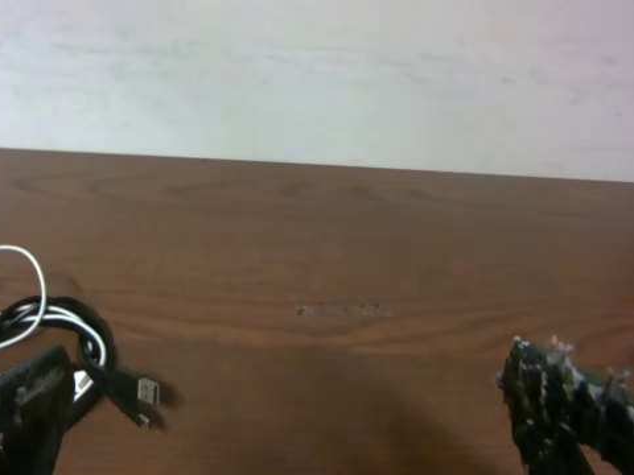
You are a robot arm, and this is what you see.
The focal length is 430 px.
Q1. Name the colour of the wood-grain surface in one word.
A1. Brown

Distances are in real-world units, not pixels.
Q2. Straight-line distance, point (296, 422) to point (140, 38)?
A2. Point (296, 422) and point (140, 38) are 47.9 centimeters apart.

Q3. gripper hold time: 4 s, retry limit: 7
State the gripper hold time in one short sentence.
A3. The gripper hold time is 4 s.

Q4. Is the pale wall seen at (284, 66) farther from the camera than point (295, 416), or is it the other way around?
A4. Comparing point (295, 416) and the pale wall seen at (284, 66), the more distant object is the pale wall seen at (284, 66).

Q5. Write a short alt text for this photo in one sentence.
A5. A coiled cable lies on a brown wood-grain surface between two dark gripper fingers.

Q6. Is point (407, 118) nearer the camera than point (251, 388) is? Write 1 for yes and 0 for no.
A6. 0

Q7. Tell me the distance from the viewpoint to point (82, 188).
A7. The range from the camera to point (82, 188) is 49.5 centimeters.

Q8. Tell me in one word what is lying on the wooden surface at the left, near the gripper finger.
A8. Cable

